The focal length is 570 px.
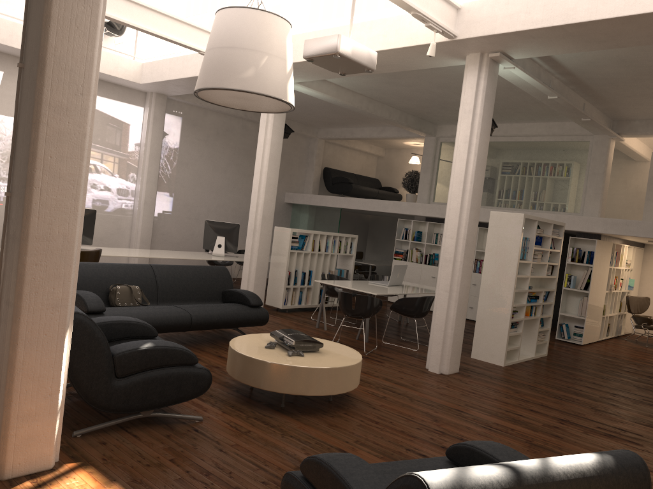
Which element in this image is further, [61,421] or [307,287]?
[307,287]

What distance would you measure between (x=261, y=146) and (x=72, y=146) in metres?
7.84

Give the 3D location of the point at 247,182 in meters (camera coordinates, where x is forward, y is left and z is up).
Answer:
(18.06, 2.52, 1.99)

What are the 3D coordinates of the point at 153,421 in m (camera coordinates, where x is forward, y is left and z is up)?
(5.53, 1.69, -1.74)

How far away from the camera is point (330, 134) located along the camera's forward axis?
63.3ft

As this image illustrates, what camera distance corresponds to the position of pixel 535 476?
8.49 ft

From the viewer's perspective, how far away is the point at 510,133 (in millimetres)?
14985

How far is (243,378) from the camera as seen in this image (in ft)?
20.6

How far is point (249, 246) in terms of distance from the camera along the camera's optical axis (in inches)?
471

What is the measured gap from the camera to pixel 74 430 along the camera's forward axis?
5098 millimetres

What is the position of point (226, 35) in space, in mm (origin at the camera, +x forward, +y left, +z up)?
(7208, 1280, 2670)

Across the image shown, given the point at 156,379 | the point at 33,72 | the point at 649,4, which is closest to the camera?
the point at 33,72

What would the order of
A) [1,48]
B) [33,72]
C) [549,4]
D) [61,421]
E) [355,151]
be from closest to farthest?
1. [33,72]
2. [61,421]
3. [549,4]
4. [1,48]
5. [355,151]

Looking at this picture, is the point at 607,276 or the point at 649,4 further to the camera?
the point at 607,276

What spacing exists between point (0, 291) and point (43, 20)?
200 cm

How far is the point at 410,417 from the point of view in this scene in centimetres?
660

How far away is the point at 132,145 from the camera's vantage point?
49.3ft

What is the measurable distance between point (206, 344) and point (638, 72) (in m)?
8.54

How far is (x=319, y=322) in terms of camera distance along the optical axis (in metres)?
11.4

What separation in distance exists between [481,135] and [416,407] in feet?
14.0

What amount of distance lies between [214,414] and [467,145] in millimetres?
5452

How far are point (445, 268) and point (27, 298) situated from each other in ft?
20.4
